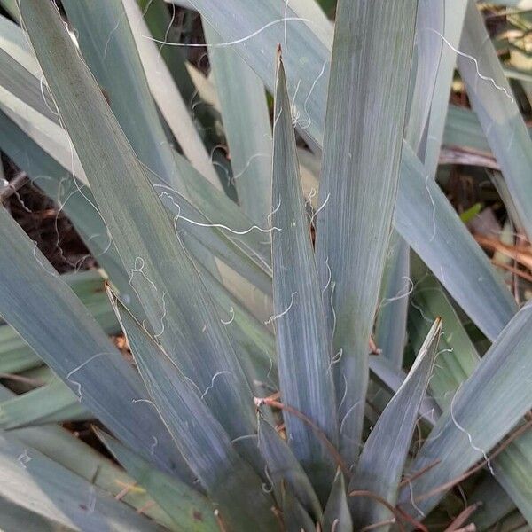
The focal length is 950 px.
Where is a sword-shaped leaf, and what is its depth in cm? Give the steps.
Position in the image: (299, 309)
Opposite edges: (281, 60), (320, 496)
Size in pixels = √((320 - 281)² + (496 - 60)²) = 438 px
True size ≈ 20.4 cm
Depth = focal length × true size / size in pixels = 950 × 20.4 / 438 = 44.2 cm
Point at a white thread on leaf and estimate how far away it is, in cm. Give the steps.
Position in the image: (232, 42)
Opposite edges: (145, 38), (307, 20)
Size in pixels = √((307 - 145)² + (38 - 20)²) = 163 px
True size ≈ 8.2 cm
Depth = focal length × true size / size in pixels = 950 × 8.2 / 163 = 47.8 cm
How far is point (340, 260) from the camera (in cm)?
45.5
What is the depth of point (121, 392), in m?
0.48
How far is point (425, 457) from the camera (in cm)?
49.8
